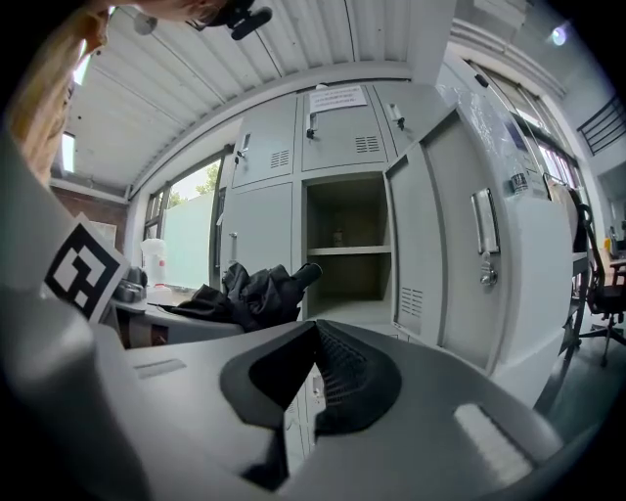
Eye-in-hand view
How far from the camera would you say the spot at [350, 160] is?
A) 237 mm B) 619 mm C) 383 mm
C)
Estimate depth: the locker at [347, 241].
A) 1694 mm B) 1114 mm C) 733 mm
C)
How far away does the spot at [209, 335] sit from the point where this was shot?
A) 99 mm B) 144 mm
A)
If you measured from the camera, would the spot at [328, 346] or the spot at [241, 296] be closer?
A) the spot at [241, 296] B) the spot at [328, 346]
B)
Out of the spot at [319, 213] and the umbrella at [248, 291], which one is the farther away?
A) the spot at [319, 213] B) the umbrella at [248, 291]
A)
